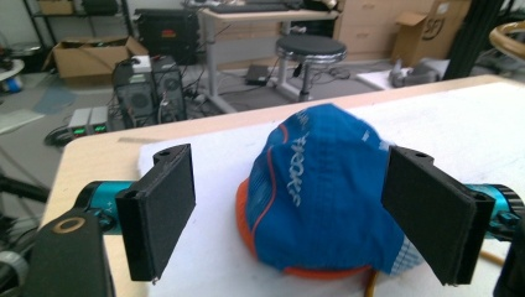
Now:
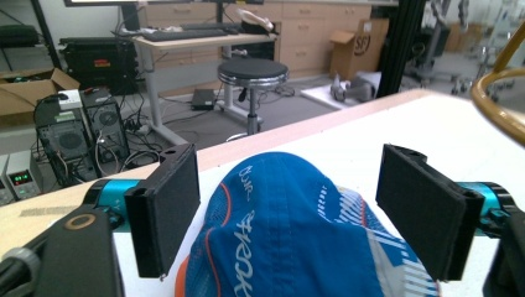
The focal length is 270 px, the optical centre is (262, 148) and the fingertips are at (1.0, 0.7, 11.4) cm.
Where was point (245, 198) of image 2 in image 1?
[300, 129]
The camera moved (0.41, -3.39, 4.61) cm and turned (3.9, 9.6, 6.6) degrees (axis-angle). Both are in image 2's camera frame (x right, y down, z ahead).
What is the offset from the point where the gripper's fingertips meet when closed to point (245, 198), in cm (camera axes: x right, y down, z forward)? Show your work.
In image 1: (300, 129)
Lens distortion: small
With the camera's turn undone = (300, 129) rotated by (-3.9, -9.6, -6.6) degrees = (253, 146)
Parallax in y = 146 - 198 = -52 px
Pixels from centre = 146 - 148 = -2 px
Depth = (focal length · move down - pixels from centre · move ahead) / parallax = (270 · (-3.39) - (-2) · 4.61) / (-52) = (-915.3 - (-9.22)) / (-52) = -906.08 / (-52) = 17.4 cm
Right of the camera = (x - centre x) · depth / focal length = (245 - 262) · 17.4 / 270 = -1.1 cm
Down from the camera = (y - centre y) · depth / focal length = (198 - 148) · 17.4 / 270 = 3.2 cm
From the fingertips = (right, down, depth) - fingertips = (-1.1, 3.2, 17.4) - (1.0, 0.7, 11.4) = (-2.1, 2.5, 6.0) cm
Between the fingers? no
